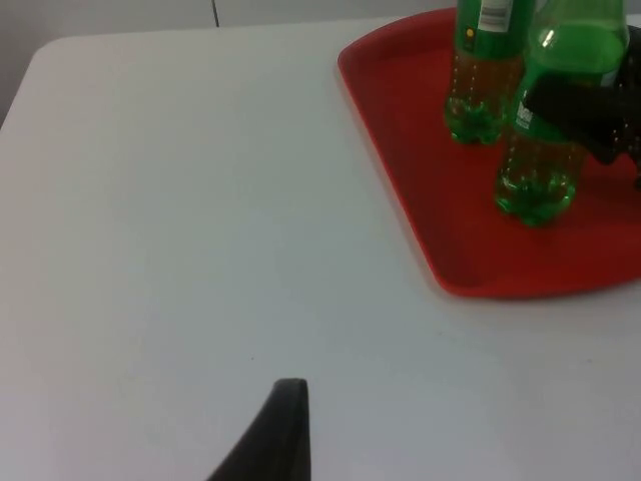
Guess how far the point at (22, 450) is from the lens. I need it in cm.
40.7

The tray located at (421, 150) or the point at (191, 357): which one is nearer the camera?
point at (191, 357)

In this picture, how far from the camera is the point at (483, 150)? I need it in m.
0.581

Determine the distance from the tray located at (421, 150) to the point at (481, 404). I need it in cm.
26.0

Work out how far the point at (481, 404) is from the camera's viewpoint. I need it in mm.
417

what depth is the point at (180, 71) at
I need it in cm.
68.4

